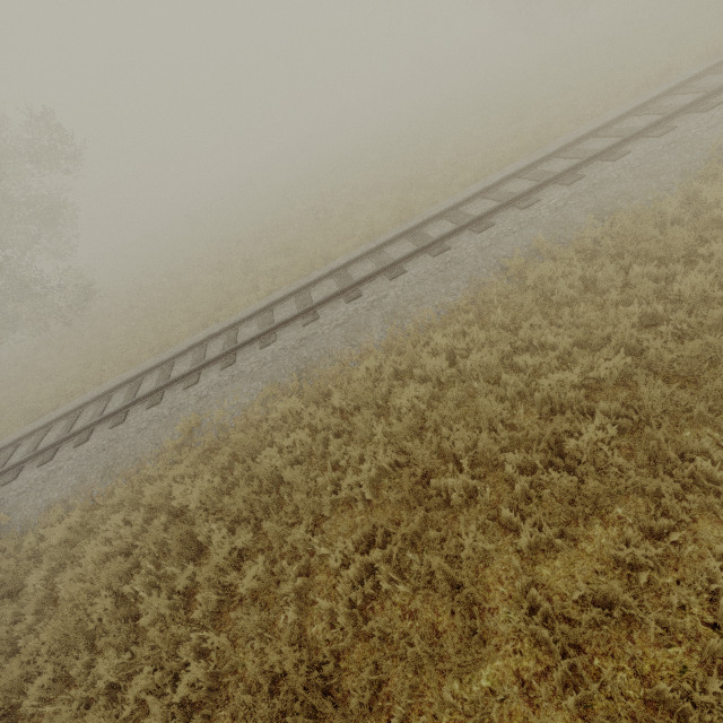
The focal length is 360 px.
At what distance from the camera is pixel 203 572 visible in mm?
5008

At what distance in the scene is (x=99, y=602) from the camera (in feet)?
17.7

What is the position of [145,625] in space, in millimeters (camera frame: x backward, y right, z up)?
(-5141, -3076, -3751)

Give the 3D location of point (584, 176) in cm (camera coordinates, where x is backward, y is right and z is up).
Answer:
(-880, 543, 449)

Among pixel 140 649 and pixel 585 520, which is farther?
pixel 140 649

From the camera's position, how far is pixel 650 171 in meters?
8.09

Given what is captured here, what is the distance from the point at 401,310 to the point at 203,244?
21907mm

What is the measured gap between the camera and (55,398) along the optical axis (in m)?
13.6

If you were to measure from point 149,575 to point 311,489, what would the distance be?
2.81 m

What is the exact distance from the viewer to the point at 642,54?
15.9m

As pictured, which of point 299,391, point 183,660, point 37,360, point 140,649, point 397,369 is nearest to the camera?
point 183,660

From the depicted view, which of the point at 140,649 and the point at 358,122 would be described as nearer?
the point at 140,649

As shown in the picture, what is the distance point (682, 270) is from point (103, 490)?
39.7 ft

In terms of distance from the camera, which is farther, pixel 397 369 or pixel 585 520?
pixel 397 369

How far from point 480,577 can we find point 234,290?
13729 millimetres

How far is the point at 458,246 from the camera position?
883 centimetres

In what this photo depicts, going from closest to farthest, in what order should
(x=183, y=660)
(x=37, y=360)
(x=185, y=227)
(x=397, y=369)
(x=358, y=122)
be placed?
(x=183, y=660) → (x=397, y=369) → (x=37, y=360) → (x=185, y=227) → (x=358, y=122)

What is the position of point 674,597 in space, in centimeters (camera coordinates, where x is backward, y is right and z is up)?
(-325, 281, -212)

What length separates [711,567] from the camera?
323cm

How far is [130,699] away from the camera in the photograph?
4.63 meters

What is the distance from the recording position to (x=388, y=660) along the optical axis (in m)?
3.83

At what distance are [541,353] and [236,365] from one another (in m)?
6.80

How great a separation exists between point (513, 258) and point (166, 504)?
27.6 ft
